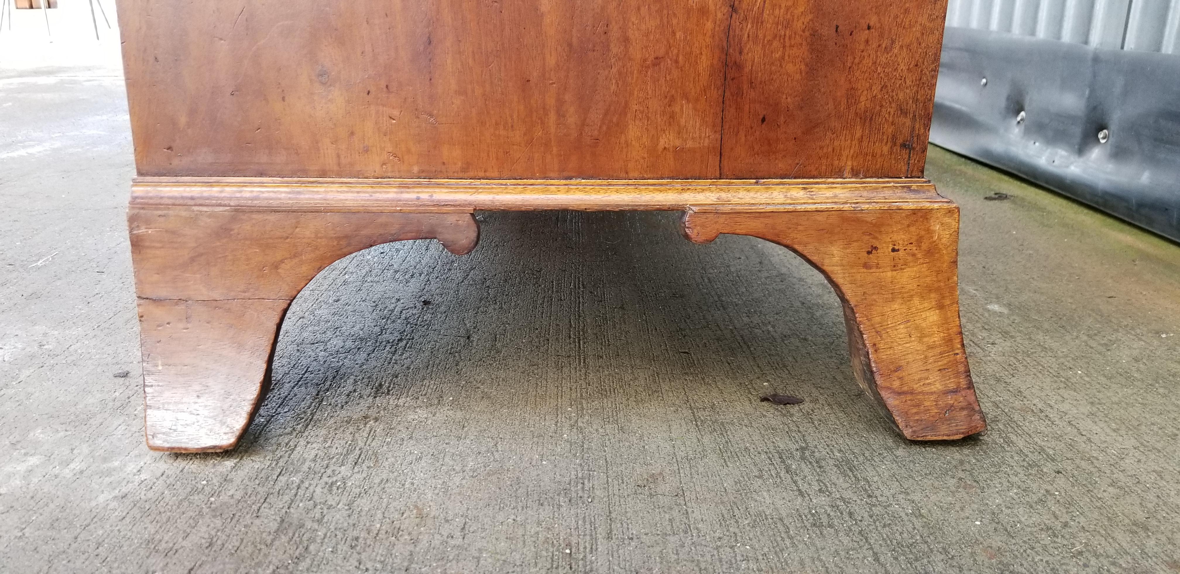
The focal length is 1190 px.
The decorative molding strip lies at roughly 70.1 cm from the camera.
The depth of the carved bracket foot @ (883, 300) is 73.2 cm.
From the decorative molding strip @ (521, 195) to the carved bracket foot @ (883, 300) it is 23.2 cm.
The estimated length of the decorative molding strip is 48.0 cm.
